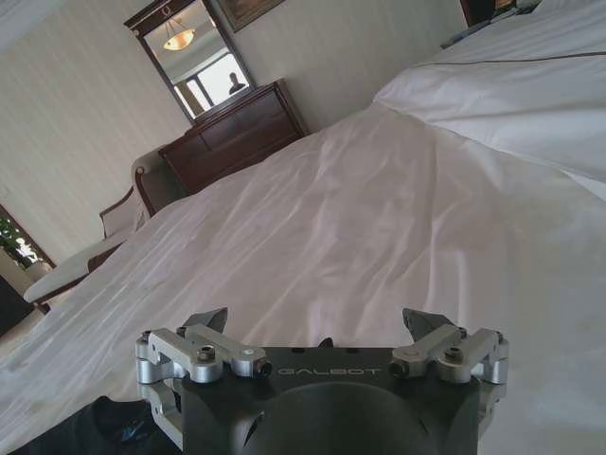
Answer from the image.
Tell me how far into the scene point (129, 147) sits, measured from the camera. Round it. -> 359 cm
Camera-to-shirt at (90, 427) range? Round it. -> 44 cm
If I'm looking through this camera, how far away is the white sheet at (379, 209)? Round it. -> 58 cm
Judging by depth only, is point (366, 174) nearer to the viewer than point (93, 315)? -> yes
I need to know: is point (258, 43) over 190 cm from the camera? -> yes
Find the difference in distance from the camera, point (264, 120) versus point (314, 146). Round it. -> 169 cm
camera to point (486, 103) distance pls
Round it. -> 61 cm
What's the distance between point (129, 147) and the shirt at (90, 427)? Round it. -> 359 cm
